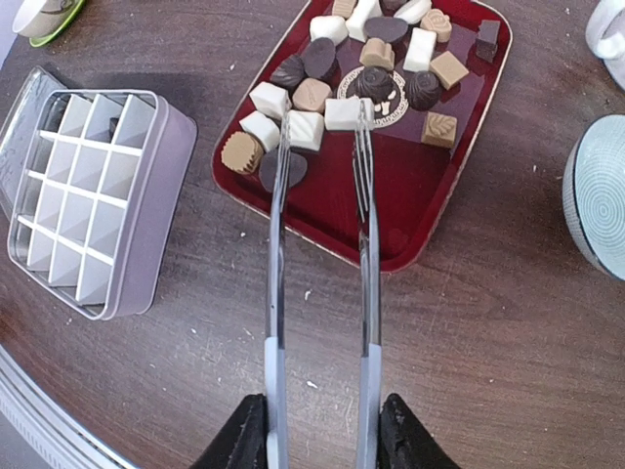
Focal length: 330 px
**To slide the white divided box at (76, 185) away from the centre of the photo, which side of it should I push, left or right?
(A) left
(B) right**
B

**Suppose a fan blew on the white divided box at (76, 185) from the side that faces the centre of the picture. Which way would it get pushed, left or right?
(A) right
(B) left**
B

